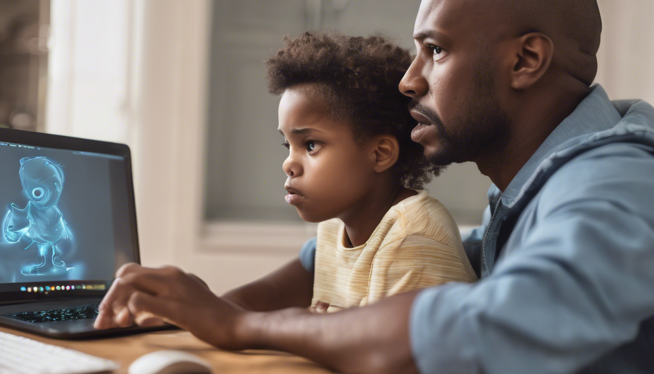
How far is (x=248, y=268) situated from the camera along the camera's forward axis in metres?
2.49

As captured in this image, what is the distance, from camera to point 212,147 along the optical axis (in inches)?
109

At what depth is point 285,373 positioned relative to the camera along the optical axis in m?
0.71

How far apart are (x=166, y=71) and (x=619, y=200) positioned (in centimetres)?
219

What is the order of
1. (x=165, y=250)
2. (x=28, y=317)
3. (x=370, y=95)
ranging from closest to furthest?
(x=28, y=317), (x=370, y=95), (x=165, y=250)

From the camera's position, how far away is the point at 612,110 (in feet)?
3.15

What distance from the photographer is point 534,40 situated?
3.09 feet

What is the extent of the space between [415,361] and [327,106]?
77 centimetres

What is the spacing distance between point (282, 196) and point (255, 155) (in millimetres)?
231

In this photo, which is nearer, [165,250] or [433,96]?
[433,96]

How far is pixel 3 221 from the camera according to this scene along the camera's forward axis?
1.07m

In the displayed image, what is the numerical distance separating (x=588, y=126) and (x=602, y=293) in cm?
42

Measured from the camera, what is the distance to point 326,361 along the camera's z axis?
0.68 meters

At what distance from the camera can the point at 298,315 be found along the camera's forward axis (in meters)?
0.74

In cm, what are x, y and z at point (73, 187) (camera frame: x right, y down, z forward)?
(-53, 0, 119)

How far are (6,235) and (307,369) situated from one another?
686mm

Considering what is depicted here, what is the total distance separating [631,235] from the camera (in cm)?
61

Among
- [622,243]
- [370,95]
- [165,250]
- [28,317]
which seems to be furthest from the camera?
[165,250]

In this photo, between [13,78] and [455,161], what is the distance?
3526mm

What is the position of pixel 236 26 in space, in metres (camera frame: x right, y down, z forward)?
(-0.43, -0.75, 2.72)

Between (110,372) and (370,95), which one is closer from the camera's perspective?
(110,372)

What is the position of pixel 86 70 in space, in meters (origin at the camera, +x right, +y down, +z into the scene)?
(-1.07, -0.52, 2.55)

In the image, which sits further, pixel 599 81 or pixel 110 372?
pixel 599 81
